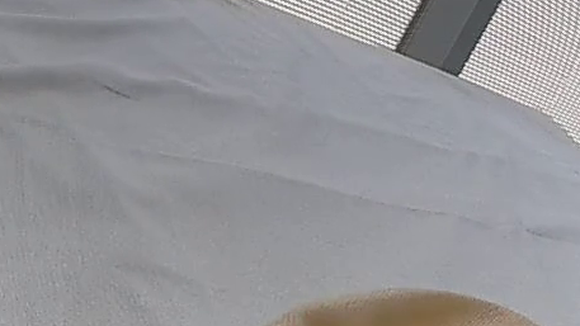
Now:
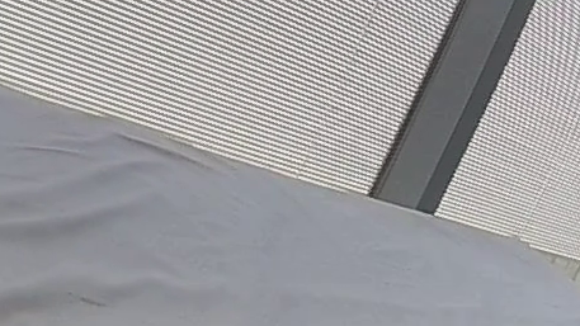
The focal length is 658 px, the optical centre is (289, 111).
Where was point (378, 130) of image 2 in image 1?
[401, 0]
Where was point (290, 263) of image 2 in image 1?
[311, 100]
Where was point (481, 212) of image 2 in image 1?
[499, 92]
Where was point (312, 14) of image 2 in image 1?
out of view
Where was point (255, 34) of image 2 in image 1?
out of view
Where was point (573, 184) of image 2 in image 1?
out of view
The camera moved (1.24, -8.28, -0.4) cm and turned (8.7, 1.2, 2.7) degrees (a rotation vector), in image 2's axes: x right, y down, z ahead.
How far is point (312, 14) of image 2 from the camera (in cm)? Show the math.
Match in image 1: out of view, so can't triangulate
Estimated depth ≈ 136.1 cm
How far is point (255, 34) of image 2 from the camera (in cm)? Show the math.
Match in image 1: out of view, so can't triangulate
Estimated depth ≈ 130.8 cm
